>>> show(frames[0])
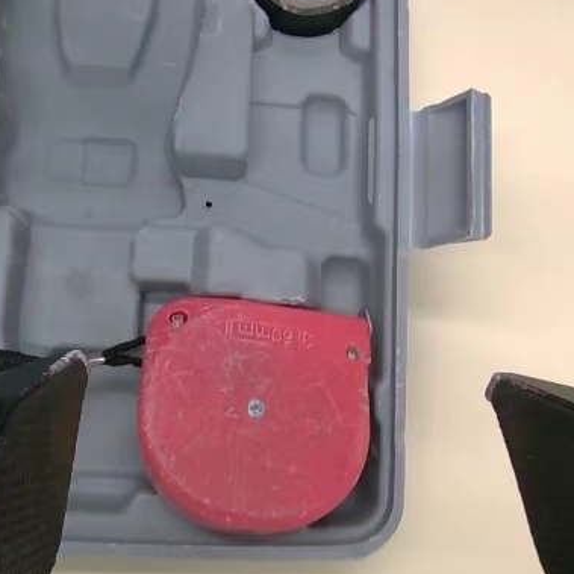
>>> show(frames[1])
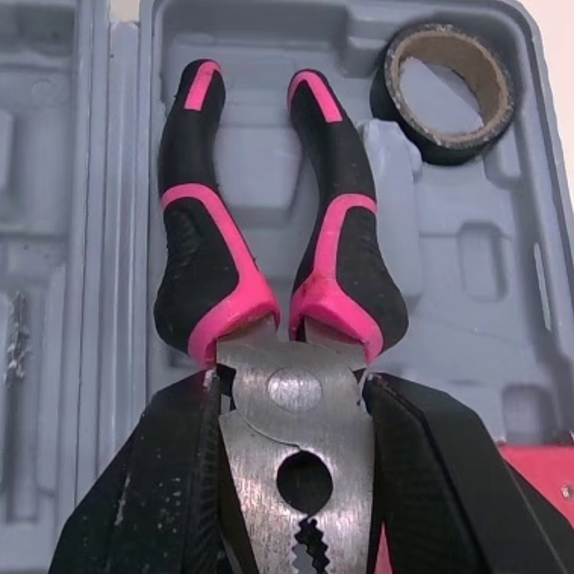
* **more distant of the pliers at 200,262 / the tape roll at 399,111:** tape roll
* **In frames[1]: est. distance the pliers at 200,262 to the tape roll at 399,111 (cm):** 9
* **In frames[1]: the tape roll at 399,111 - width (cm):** 4
